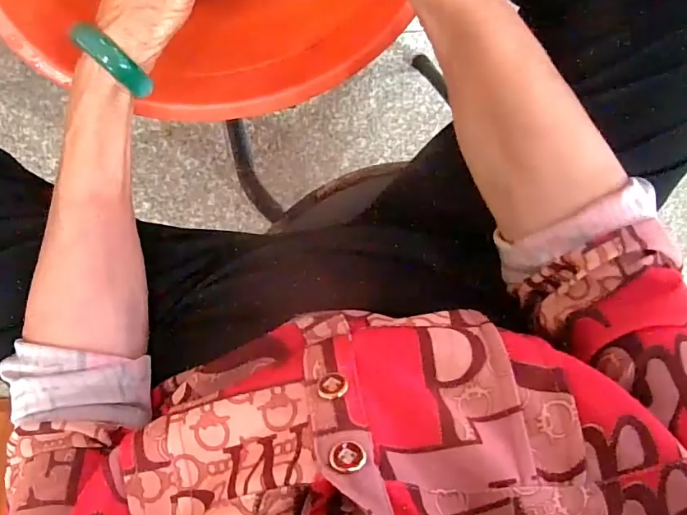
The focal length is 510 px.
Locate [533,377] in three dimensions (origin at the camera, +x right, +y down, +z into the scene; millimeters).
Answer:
(79, 49, 192)

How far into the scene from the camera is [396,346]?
0.210m

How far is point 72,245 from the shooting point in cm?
24.8

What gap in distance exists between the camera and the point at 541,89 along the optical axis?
8.65 inches

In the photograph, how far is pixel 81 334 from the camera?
250mm

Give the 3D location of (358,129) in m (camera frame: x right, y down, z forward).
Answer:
(0.024, -0.172, 0.680)

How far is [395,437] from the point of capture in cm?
17.6

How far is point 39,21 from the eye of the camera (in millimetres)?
307

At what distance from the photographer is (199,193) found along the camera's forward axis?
0.682 meters

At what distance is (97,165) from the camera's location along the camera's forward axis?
253 mm

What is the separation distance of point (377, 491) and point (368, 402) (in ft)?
0.123

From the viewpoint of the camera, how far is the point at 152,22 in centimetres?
24.5

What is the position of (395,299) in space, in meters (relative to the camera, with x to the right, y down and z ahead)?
(0.032, 0.025, 0.309)
